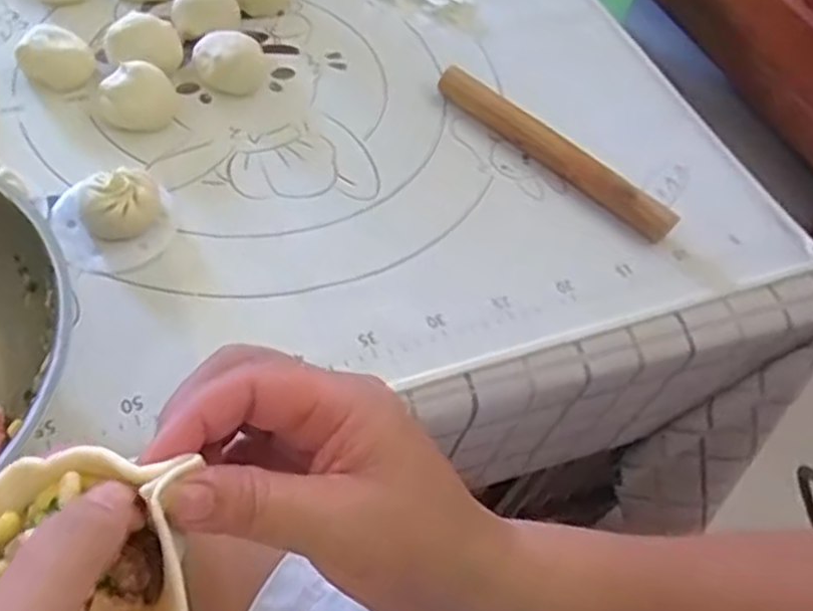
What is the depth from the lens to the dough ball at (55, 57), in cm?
61.4
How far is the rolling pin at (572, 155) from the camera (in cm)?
60.1
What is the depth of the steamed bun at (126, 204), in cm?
52.9
